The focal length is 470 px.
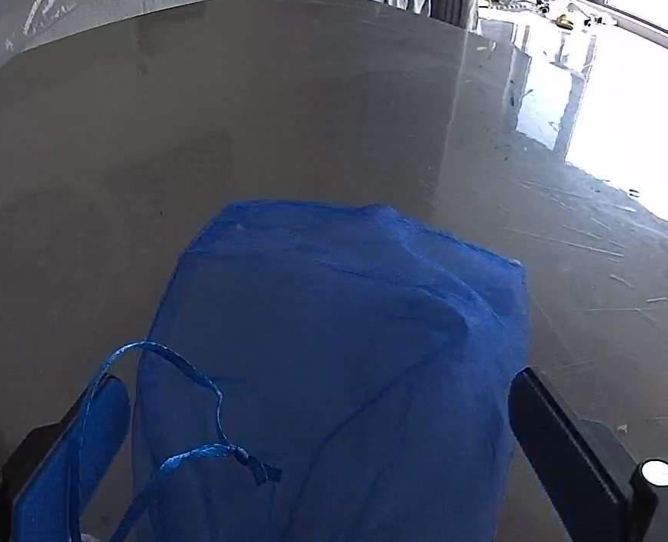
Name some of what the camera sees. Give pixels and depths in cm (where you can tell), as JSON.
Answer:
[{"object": "grey table", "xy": [243, 114], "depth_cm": 28.5}, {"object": "blue mesh drawstring pouch", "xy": [341, 404]}]

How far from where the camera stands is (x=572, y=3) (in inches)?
100.99

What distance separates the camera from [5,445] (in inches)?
4.81

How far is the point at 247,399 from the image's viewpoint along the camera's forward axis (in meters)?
0.116

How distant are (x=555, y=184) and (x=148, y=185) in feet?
0.729

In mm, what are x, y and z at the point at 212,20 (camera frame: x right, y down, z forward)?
(-133, -277, 456)

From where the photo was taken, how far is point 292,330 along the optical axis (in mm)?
128

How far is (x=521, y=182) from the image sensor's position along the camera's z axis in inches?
9.50

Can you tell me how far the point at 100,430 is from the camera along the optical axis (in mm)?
91

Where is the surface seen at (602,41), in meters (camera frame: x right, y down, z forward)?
(1.676, -1.388, 2.299)

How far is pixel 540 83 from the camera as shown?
35.8 cm

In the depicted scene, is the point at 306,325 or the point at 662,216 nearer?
the point at 306,325

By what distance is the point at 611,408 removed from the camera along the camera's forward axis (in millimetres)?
143

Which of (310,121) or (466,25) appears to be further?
(466,25)

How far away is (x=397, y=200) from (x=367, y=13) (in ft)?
1.223

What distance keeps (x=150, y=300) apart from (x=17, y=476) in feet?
0.374

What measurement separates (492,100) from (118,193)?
26.4 centimetres

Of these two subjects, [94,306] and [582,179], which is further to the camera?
[582,179]
